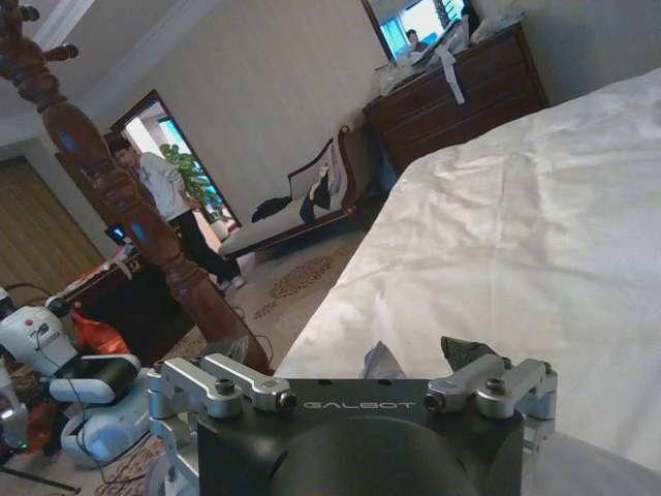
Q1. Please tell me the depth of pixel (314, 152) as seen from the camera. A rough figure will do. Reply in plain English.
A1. Maybe 4.0 m.

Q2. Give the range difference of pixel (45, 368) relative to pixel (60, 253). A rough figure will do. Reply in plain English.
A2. Estimated -2.3 m.

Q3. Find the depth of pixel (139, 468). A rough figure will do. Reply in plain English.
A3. Maybe 1.9 m.

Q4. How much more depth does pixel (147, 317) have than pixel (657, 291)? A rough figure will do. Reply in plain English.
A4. Around 2.8 m, I think.

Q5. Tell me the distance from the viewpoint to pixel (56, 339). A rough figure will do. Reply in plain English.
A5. Roughly 2.2 m.

